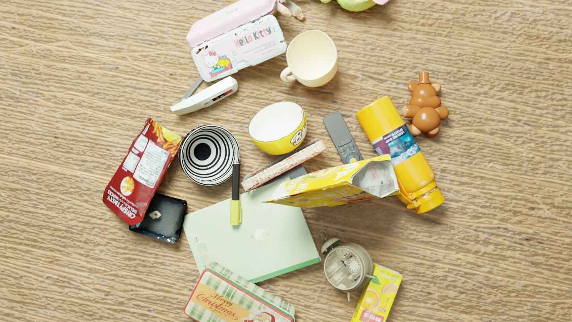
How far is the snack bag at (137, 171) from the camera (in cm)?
83.8
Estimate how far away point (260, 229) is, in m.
0.831
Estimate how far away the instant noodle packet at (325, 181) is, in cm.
71.8
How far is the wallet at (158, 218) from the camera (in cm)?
85.4
